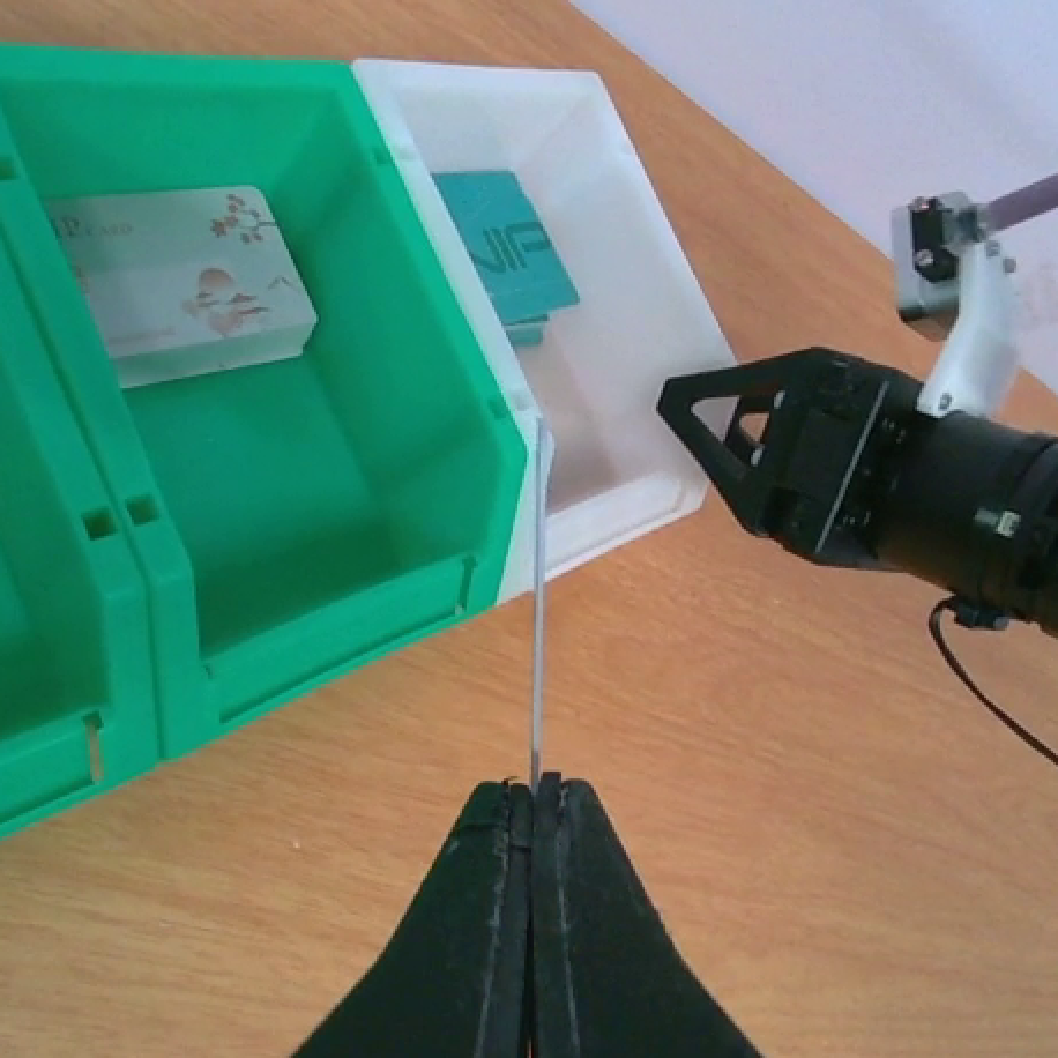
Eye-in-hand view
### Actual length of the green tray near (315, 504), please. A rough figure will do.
roughly 184 mm

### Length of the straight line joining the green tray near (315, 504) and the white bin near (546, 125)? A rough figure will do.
roughly 184 mm

